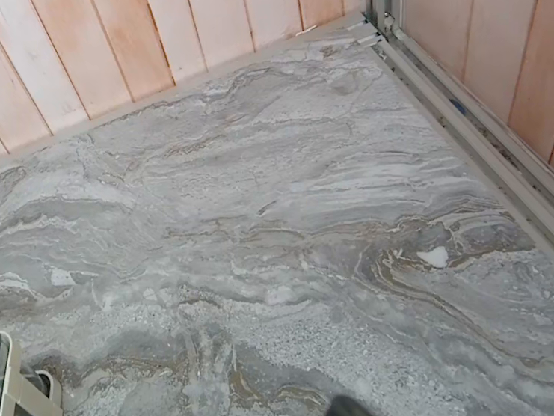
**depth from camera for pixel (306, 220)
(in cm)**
55.4 cm

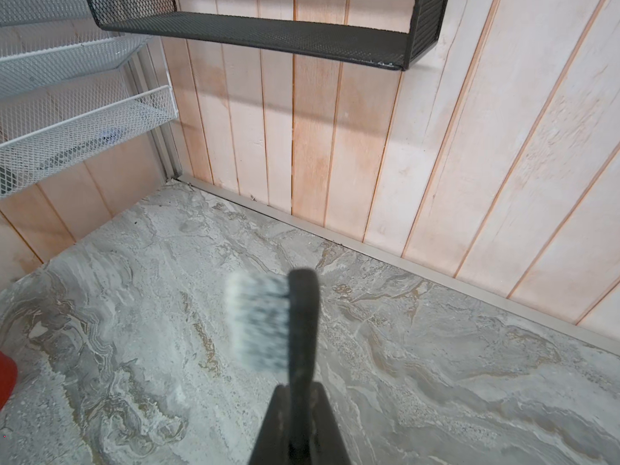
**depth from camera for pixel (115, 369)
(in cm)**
30.2 cm

